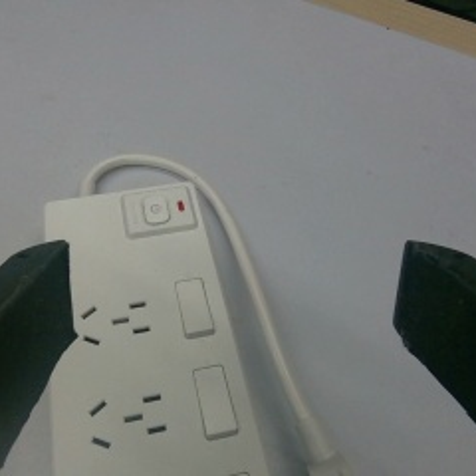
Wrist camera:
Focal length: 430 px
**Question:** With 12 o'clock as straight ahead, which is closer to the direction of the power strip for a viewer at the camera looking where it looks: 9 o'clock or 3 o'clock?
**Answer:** 9 o'clock

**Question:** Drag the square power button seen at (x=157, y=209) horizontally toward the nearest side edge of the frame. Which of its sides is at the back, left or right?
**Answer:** right

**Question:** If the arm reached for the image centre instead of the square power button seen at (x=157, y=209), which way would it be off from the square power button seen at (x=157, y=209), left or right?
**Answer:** right

